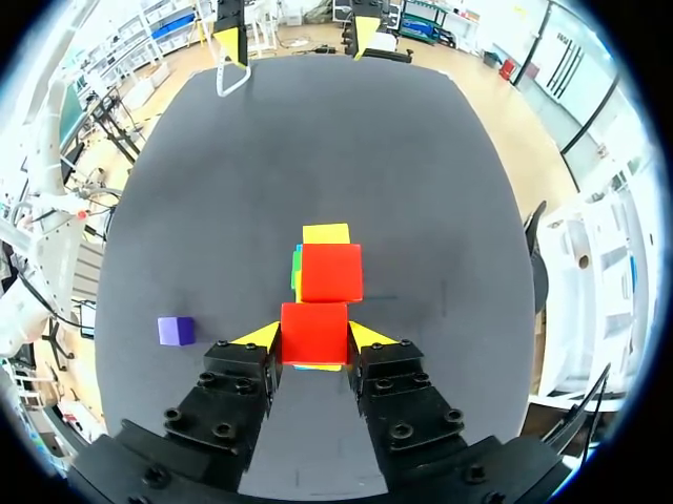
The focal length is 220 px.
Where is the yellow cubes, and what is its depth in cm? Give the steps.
Location: (325, 233)
Opposite edges: (303, 233), (349, 233)
Size in the image = 349 − 303 = 46 px
Physical size ≈ 3.0 cm
Depth = focal length × physical size ÷ size in the image = 220 × 3.0 ÷ 46 = 14.3 cm
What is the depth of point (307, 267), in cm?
10.9
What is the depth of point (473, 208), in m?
0.254
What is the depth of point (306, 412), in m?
0.179
